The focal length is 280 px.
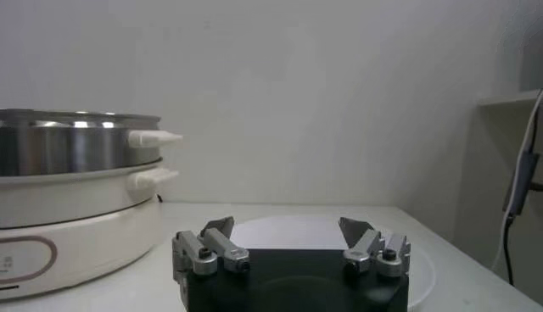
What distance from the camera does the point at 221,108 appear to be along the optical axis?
739 mm

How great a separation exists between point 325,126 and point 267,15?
321 mm

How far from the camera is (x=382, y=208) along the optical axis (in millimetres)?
715

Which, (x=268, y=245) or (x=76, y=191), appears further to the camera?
(x=268, y=245)

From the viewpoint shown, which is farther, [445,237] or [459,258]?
[445,237]

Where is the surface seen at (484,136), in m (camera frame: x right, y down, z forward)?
(0.555, -0.056, 0.726)

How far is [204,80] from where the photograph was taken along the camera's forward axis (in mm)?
732

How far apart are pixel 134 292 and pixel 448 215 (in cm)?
76.6

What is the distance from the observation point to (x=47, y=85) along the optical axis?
0.748 m

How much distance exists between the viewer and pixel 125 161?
0.381m

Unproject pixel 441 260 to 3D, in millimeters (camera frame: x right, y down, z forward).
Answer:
(262, 163, 433)

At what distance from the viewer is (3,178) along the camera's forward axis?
29.8cm

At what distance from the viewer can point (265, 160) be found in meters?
0.749

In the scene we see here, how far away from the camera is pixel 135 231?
1.335 feet

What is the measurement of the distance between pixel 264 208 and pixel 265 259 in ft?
1.868

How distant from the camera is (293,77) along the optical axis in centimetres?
72.3

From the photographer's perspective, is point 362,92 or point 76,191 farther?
point 362,92

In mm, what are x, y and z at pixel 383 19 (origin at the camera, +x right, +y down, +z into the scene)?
(275, -348, 699)

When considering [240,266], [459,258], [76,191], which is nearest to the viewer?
[240,266]

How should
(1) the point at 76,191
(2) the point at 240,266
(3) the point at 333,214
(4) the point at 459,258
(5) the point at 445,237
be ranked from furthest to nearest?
(5) the point at 445,237
(3) the point at 333,214
(4) the point at 459,258
(1) the point at 76,191
(2) the point at 240,266

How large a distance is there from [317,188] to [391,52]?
40.1 centimetres

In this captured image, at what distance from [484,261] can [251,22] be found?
90.2cm

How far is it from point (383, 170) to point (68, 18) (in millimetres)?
930
